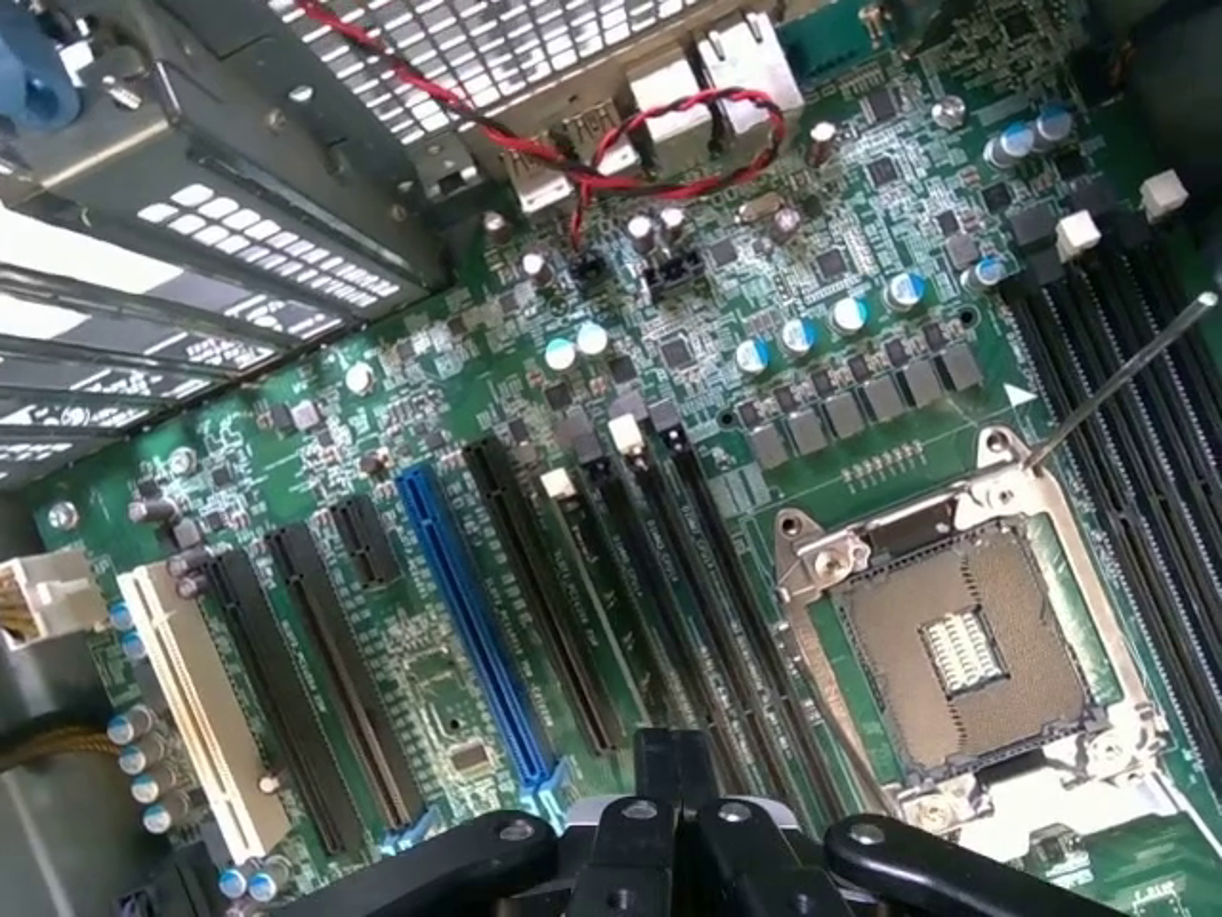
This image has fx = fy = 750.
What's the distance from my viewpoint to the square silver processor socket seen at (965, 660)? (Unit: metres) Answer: 0.196 m.
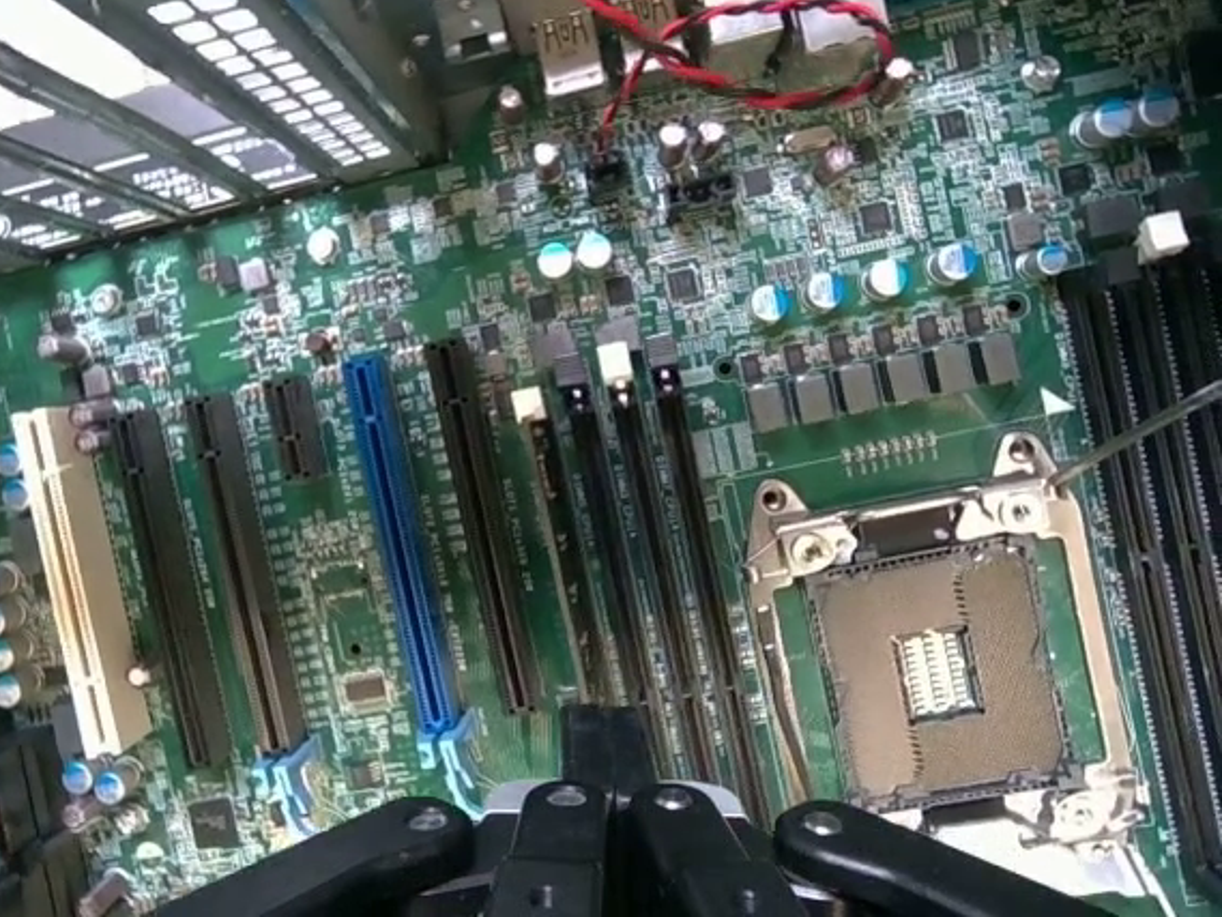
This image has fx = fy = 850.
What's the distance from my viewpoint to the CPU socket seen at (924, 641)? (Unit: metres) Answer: 0.196 m.
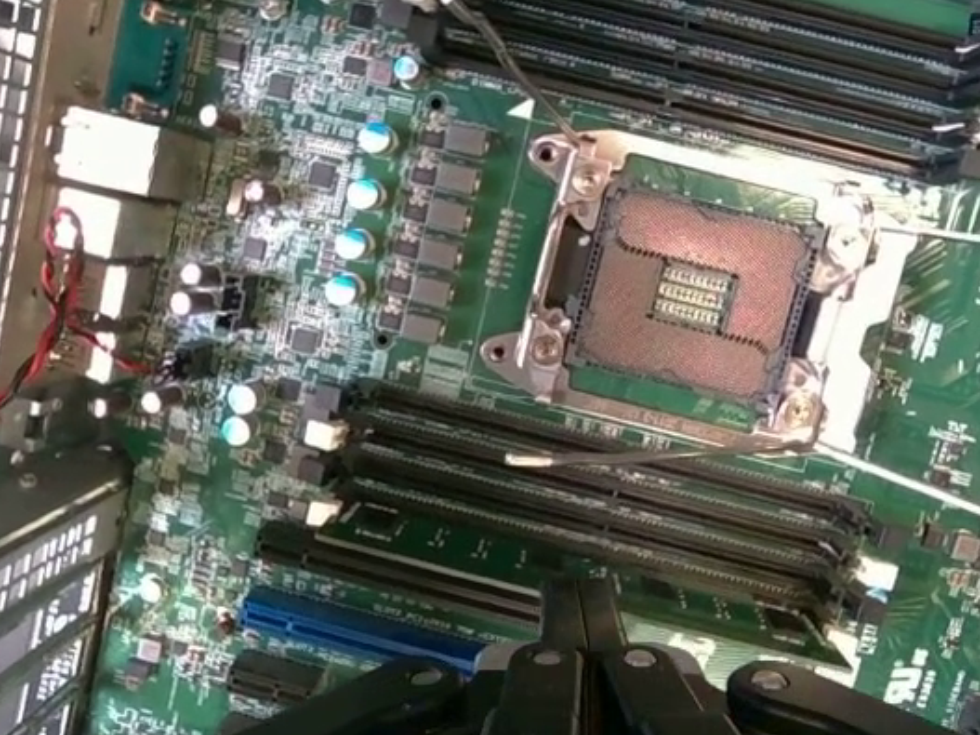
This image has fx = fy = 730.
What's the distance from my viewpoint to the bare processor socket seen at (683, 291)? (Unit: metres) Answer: 0.200 m.
